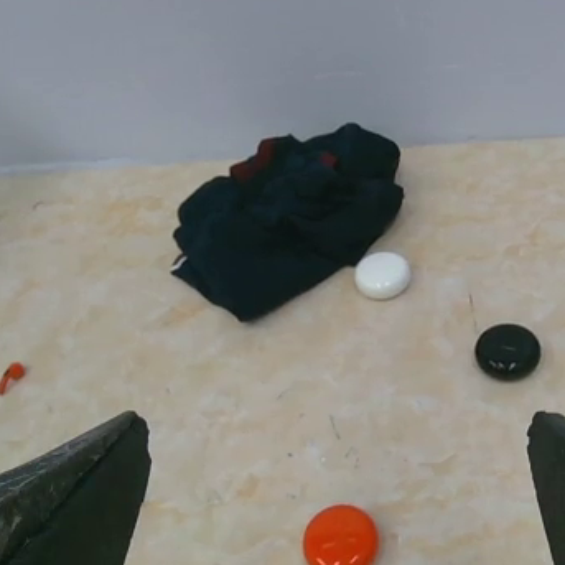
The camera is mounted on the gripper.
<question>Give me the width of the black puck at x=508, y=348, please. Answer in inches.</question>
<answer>1.9</answer>
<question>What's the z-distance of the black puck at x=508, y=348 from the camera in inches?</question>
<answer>19.1</answer>
